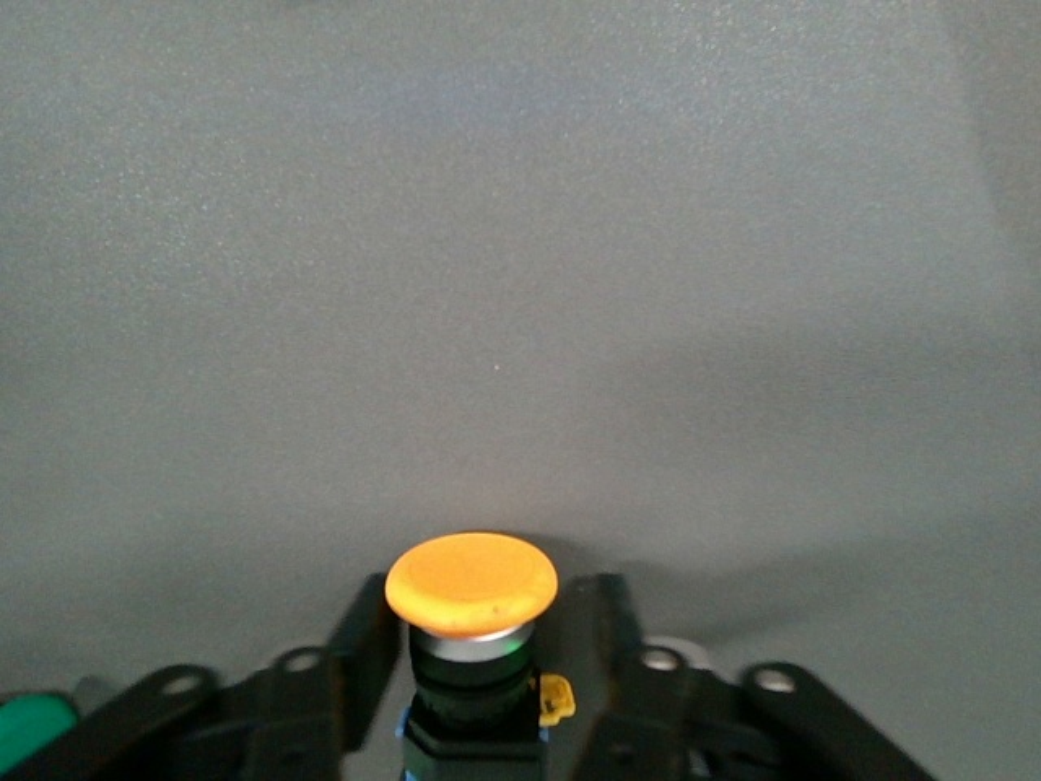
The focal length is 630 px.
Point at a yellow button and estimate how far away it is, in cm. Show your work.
Location: (472, 584)
Endpoints: (389, 600), (553, 568)
Size in pixels = √((553 - 389)² + (600 - 568)²) = 167 px
True size ≈ 3.7 cm
Distance = focal length × true size / size in pixels = 630 × 3.7 / 167 = 14.0 cm
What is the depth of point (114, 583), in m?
0.169
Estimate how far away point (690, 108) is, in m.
0.148
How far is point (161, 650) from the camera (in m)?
0.172
